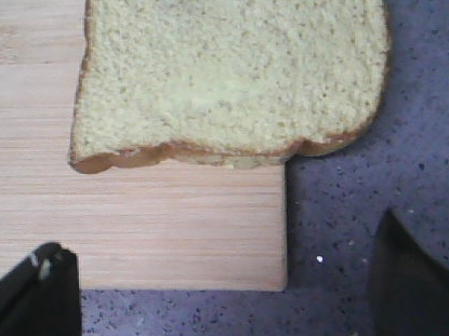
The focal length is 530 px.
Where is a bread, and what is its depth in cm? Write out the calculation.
Position in the image: (237, 52)
Edges: (83, 58), (387, 51)
Size in the image = √((387 - 83)² + (58 - 51)²) = 304 px
Actual size ≈ 13.9 cm
Distance = focal length · actual size / size in the image = 530 · 13.9 / 304 = 24.2 cm
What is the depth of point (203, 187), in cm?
24.3
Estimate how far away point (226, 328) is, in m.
0.236
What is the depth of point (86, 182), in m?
0.250
